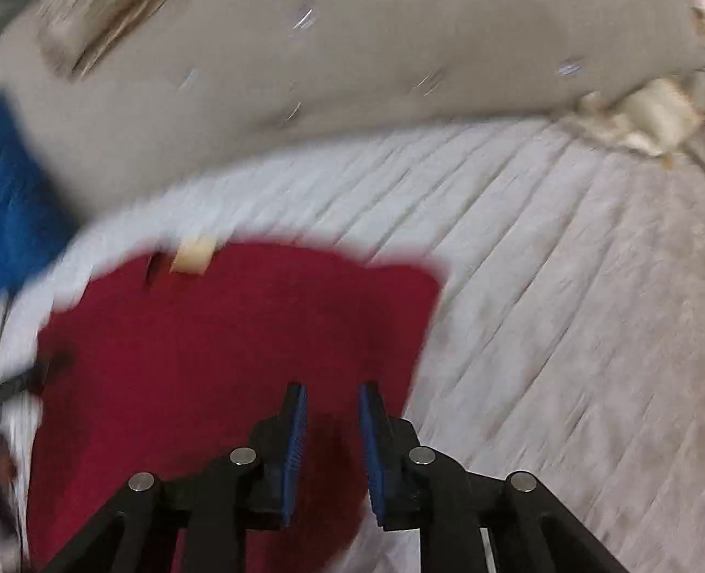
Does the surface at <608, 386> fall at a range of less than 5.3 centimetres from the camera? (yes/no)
no
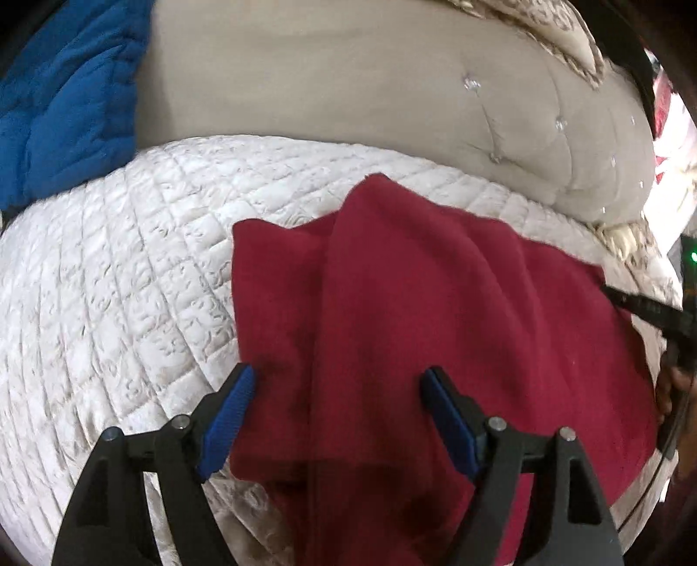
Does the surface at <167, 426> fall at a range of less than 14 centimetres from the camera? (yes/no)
yes
